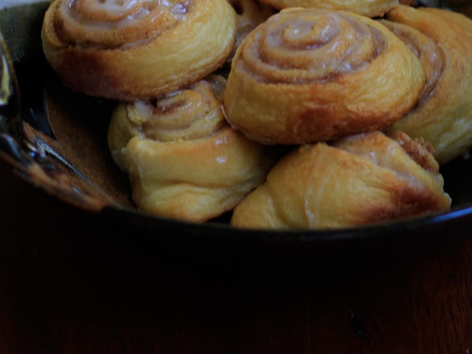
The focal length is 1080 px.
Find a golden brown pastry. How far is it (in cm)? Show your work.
Position in the image: (347, 186)
Endpoints: (237, 206), (437, 170)
Span in the image = √((437 - 237)² + (206 - 170)²) = 203 px
True span ≈ 6.8 cm
Depth = focal length × true span / span in the image = 1080 × 6.8 / 203 = 36.2 cm
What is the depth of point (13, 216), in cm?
41.3
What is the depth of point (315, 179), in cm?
35.7
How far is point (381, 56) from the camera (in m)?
0.379
